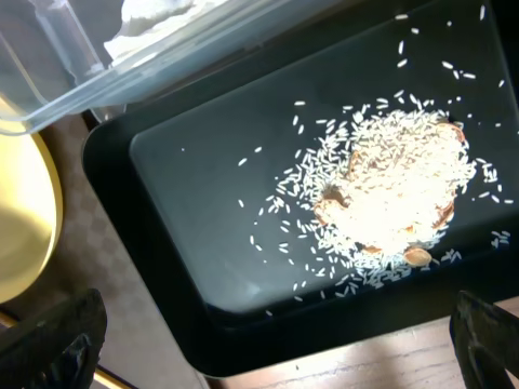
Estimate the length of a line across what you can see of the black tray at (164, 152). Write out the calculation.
Real span ≈ 19.8 cm
Edges: (306, 28), (392, 330)
Span in the image = √((392 - 306)² + (330 - 28)²) = 314 px
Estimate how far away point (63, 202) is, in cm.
26.5
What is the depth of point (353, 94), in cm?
22.4
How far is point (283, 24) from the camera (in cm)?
20.2
